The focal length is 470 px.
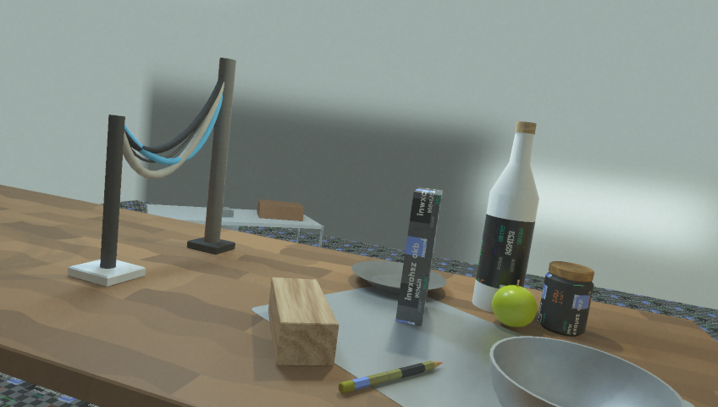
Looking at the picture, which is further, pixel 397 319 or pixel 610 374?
pixel 397 319

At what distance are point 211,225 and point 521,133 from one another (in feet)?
1.879

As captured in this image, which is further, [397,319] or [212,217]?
[212,217]

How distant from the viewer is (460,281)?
903 millimetres

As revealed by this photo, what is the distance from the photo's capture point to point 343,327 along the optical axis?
603 millimetres

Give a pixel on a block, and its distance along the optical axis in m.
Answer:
(301, 323), 0.482 m

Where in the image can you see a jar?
(566, 298)

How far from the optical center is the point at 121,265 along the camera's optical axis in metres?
0.691

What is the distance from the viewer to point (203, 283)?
70.4 cm

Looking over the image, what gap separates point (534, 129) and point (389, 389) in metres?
0.466

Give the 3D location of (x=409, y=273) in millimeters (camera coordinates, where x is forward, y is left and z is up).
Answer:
(637, -68, -95)

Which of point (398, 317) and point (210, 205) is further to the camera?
point (210, 205)

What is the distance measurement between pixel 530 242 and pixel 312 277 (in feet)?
1.183

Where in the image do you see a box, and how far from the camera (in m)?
(418, 255), 0.632 m

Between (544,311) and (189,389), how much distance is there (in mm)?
505

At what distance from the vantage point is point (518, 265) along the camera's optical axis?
0.730 meters

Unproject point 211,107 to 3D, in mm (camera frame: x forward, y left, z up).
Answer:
(830, 261, 170)

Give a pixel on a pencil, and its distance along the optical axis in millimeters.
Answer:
(387, 376), 474 millimeters

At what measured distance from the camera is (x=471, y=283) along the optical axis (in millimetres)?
895

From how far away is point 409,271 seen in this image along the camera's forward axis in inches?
25.09

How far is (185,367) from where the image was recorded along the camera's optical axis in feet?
1.501
